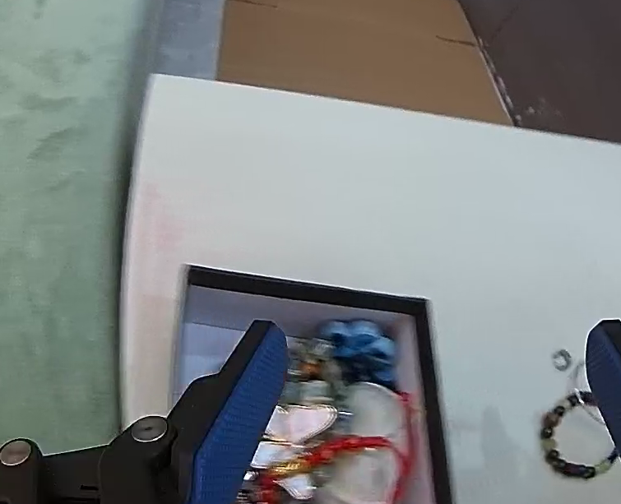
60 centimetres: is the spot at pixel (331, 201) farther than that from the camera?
No.
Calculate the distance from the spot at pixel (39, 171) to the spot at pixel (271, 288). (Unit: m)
They're about 0.156 metres apart.
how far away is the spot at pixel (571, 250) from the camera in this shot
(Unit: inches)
Approximately 13.1 inches.
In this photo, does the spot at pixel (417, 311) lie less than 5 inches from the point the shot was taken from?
No.
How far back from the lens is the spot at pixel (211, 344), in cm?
The camera is 23.3 centimetres from the spot at pixel (211, 344).
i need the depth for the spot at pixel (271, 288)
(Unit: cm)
Its depth is about 20.3 centimetres.
